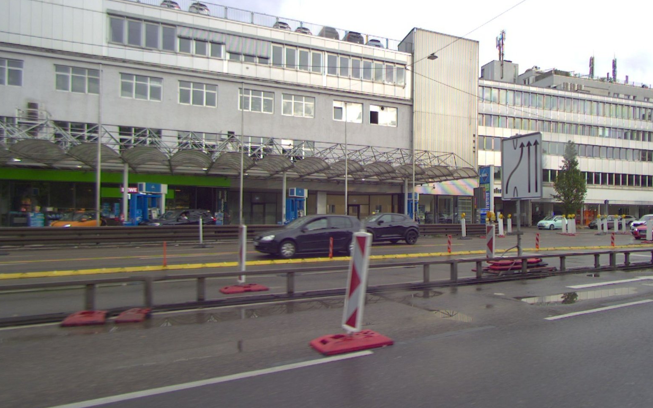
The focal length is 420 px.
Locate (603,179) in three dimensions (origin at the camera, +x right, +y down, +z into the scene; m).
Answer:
(41.25, -3.48, 58.95)

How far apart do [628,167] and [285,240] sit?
6065 cm

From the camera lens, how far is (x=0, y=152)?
2703 centimetres

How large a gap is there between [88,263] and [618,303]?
12.7m

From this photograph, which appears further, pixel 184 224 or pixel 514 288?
pixel 184 224

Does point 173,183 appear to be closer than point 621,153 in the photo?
Yes

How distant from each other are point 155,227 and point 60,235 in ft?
12.5

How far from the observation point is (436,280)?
8.68 meters

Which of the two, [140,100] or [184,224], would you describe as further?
[140,100]

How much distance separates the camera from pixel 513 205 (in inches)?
2097

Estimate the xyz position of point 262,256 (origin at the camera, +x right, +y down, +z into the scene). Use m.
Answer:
(-2.08, 1.65, 13.95)

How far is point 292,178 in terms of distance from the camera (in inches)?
1437

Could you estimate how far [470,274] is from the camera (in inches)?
368

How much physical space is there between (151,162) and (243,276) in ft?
91.0

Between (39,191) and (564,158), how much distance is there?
52672 millimetres

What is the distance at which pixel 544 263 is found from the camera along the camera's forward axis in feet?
35.6

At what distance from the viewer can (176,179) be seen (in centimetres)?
3341

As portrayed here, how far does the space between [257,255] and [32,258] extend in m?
6.62

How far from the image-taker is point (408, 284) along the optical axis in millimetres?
8328

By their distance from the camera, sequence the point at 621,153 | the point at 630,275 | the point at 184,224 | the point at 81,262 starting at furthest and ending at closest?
the point at 621,153 → the point at 184,224 → the point at 81,262 → the point at 630,275

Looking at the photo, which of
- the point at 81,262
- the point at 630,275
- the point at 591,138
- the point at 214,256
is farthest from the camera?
the point at 591,138

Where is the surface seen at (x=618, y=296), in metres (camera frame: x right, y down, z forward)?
(5.22, 1.59, 7.03)

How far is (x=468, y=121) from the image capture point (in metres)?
42.5
